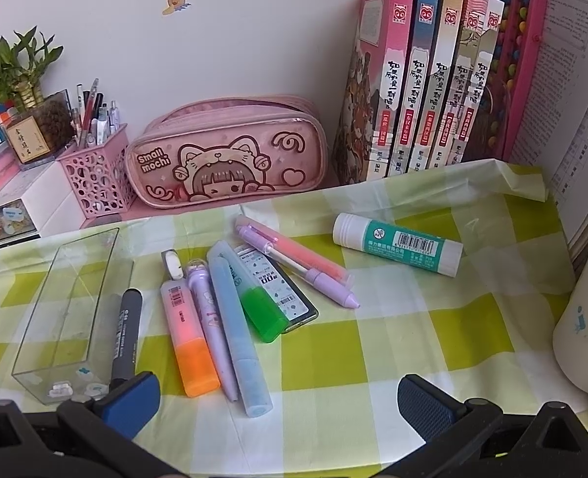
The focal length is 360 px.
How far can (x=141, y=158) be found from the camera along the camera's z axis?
1.247 ft

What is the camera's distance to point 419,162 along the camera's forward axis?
30.7 centimetres

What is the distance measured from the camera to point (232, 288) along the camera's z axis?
0.279 m

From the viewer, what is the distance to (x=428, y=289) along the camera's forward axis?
28.2 cm

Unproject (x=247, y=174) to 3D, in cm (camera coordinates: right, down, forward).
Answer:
(-5.1, -7.2, 40.1)

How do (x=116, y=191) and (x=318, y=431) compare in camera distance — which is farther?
(x=116, y=191)

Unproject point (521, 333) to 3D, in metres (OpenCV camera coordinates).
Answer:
(0.171, 0.063, 0.226)

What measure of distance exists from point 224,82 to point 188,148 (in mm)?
113

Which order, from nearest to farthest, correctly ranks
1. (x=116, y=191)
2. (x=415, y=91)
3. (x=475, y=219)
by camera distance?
1. (x=415, y=91)
2. (x=475, y=219)
3. (x=116, y=191)

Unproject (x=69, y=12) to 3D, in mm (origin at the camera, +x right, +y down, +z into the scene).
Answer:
(-276, -305, 334)

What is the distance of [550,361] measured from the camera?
0.671 ft

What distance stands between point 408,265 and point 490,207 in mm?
104

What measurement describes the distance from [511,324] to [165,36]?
468mm

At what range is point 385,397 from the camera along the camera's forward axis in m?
0.211

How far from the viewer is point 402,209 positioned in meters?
0.328

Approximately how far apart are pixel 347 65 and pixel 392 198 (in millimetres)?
203

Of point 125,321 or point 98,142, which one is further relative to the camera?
point 98,142

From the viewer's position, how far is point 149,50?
1.274 feet

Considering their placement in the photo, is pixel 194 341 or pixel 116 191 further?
pixel 116 191

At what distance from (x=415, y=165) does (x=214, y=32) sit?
28.2 cm

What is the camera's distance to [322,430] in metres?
0.198

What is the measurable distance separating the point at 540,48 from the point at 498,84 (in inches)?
2.74

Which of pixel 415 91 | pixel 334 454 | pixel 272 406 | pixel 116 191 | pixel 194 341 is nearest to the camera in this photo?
pixel 334 454
